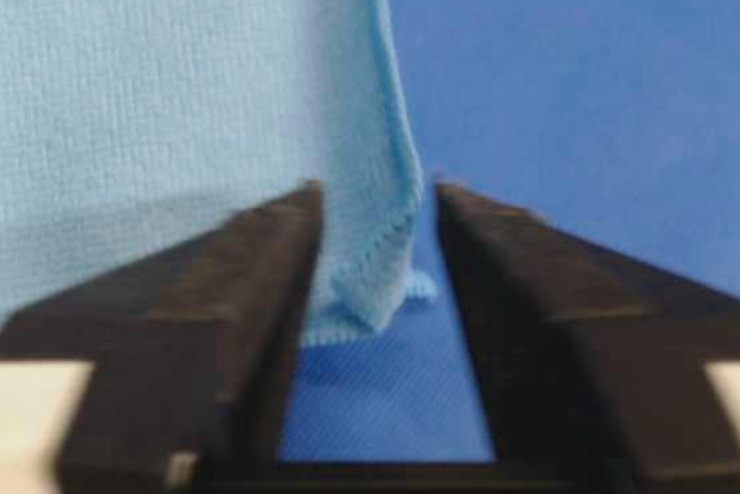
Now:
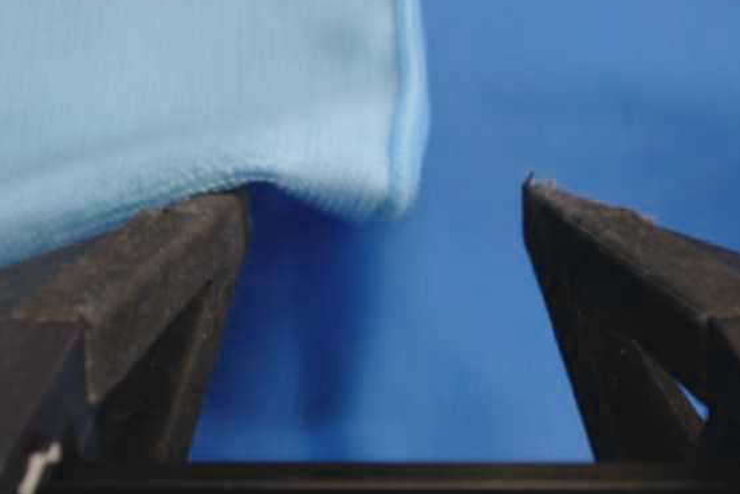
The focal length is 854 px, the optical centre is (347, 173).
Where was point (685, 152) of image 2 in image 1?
out of view
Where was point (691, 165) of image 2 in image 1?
out of view
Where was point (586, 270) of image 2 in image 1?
on the gripper
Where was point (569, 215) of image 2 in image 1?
on the gripper
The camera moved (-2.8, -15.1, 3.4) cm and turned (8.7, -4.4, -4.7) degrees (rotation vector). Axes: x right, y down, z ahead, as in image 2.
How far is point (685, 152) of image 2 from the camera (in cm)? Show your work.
Match in image 1: out of view, so can't triangulate
Depth by eye ≈ 23.4 cm
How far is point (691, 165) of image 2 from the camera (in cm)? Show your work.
Match in image 1: out of view, so can't triangulate
Depth by eye ≈ 23.3 cm
